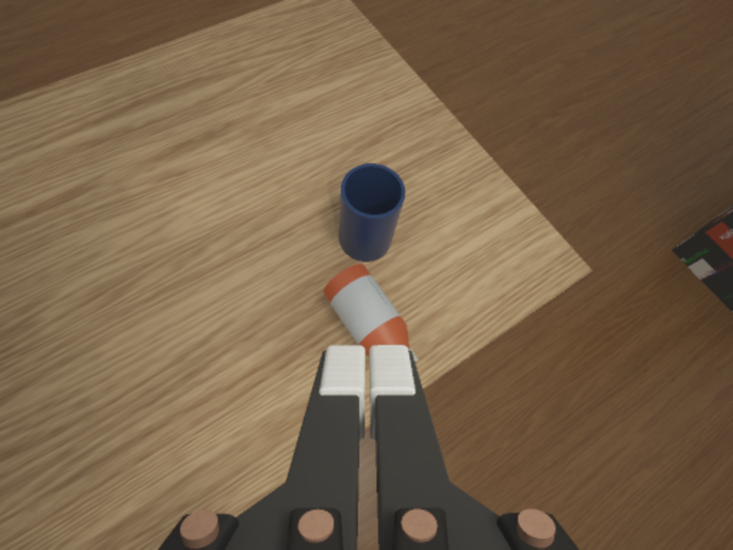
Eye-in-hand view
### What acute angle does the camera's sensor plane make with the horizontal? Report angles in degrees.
24

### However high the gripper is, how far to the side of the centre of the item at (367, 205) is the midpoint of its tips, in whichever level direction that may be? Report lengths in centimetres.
22.4

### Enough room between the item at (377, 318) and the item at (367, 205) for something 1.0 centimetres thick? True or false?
True.

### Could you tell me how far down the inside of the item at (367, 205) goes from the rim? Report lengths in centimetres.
9.4

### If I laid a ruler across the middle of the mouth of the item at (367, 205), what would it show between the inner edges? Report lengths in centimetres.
5.5

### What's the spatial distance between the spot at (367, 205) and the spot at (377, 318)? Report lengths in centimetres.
14.2

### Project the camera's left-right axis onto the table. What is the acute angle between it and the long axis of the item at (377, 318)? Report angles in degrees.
56

